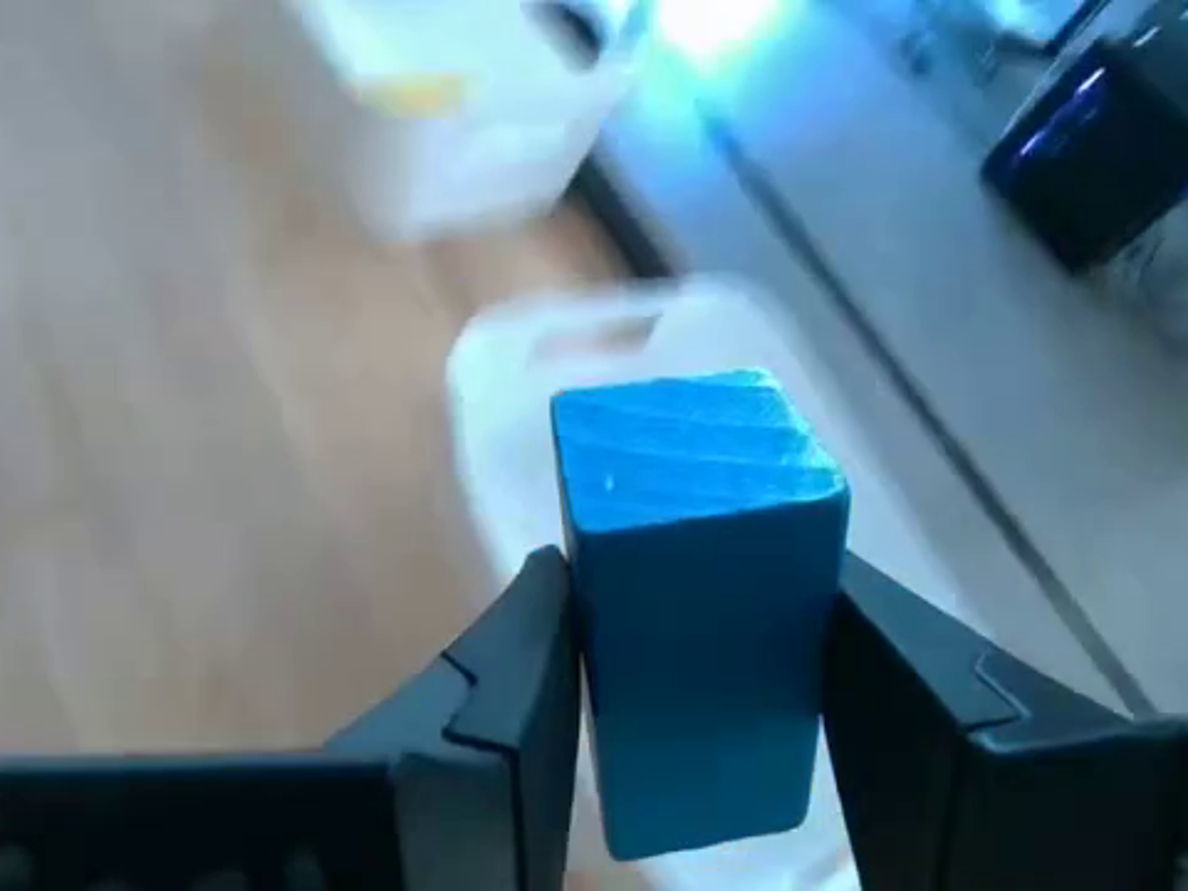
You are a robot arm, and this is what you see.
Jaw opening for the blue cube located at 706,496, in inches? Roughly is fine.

1

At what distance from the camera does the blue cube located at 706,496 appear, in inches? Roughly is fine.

3

